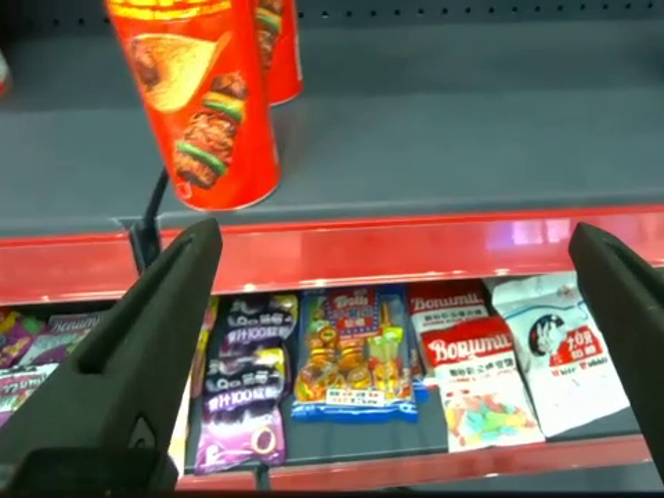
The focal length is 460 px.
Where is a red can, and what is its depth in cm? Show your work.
Location: (199, 97)
Edge pixels: (145, 108), (265, 88)
Size in the image = √((265 - 145)² + (108 - 88)²) = 122 px
Physical size ≈ 6.0 cm
Depth = focal length × physical size / size in the image = 460 × 6.0 / 122 = 22.6 cm
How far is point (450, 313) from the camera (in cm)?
68.1
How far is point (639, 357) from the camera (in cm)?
9.4
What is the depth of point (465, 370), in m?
0.602
